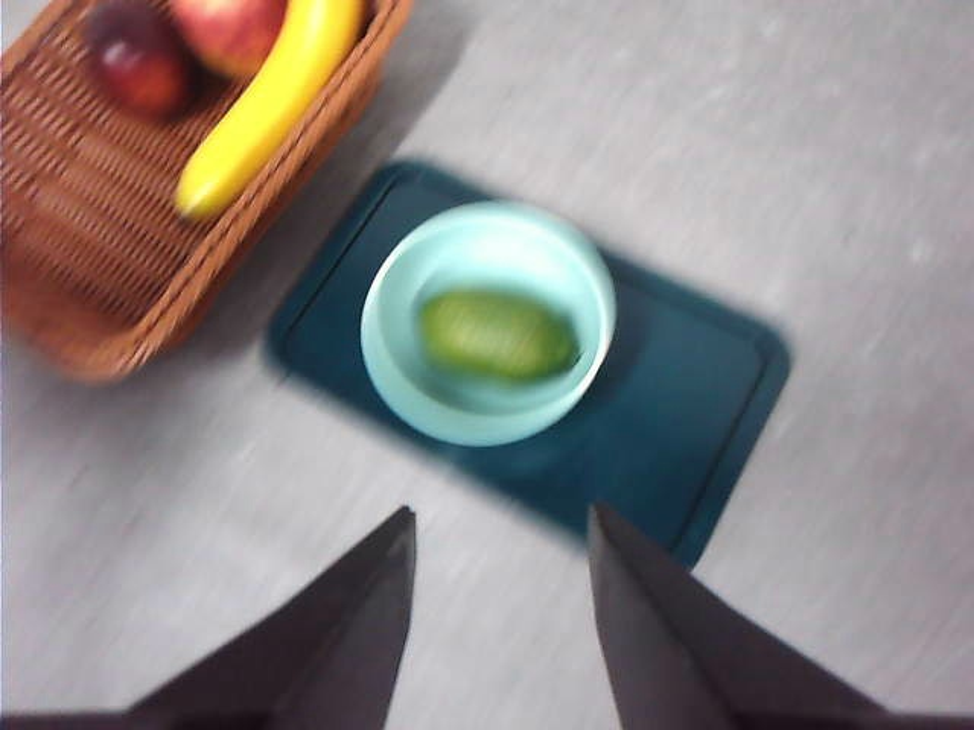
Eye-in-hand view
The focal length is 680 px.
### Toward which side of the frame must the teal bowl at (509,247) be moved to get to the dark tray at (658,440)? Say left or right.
Right.

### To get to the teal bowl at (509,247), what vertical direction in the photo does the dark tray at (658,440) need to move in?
Up.

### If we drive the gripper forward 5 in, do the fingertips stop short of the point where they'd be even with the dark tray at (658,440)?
Yes.

